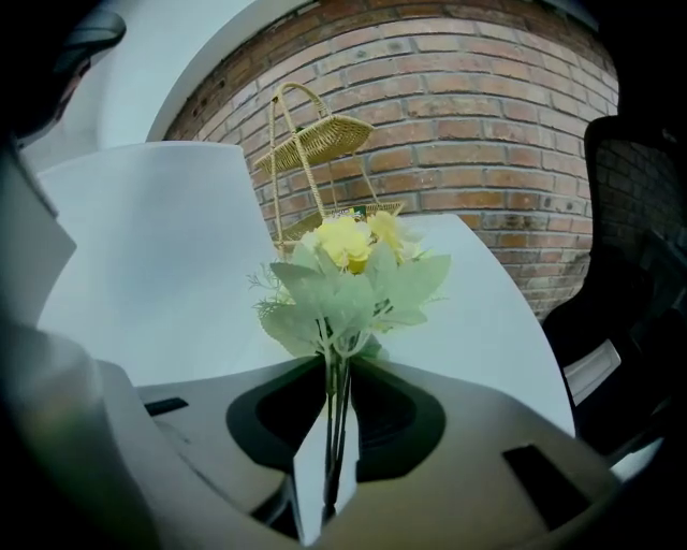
[request] Looking at this photo, what's the depth of the basket at (312, 133)? (in cm) Tell me briefly.
[reply] About 17.4 cm from the camera.
[request] Looking at this photo, what's the depth of point (363, 200)? (in cm) Tell me briefly.
[reply] About 41.9 cm from the camera.
[request] Looking at this photo, what's the depth of point (409, 222)? (in cm) Tell me briefly.
[reply] About 36.4 cm from the camera.
[request] Looking at this photo, what's the depth of point (206, 214)? (in cm) Tell me briefly.
[reply] About 14.1 cm from the camera.
